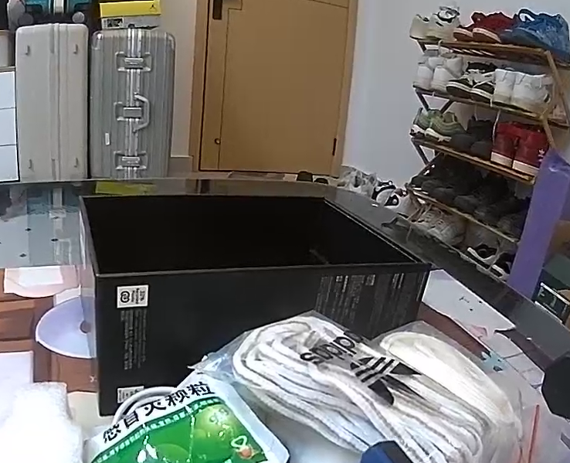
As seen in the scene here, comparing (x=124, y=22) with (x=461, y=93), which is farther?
(x=124, y=22)

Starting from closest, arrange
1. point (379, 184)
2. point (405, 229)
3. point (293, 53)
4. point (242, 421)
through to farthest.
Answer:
point (242, 421) < point (405, 229) < point (379, 184) < point (293, 53)

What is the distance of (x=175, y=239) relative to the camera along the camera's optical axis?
0.306 meters

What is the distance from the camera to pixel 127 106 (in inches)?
71.53

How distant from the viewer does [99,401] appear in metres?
0.195

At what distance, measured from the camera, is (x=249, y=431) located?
0.159 meters

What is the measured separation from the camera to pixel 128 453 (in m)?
0.156

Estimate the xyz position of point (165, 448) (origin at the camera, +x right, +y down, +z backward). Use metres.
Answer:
(-0.041, 0.079, -0.155)

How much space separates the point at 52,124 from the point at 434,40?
1590mm

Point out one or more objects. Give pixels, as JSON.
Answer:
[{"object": "open black cardboard box", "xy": [242, 265]}]

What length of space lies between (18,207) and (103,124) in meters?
1.467

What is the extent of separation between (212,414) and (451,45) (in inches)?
73.96

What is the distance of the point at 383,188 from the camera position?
7.401ft

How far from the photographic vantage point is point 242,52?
7.995ft

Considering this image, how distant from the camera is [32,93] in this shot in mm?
1651

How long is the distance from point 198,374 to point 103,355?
42 mm

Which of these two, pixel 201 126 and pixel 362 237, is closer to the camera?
pixel 362 237

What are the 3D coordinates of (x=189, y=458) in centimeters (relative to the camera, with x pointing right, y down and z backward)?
(-3.1, 8.0, -15.1)
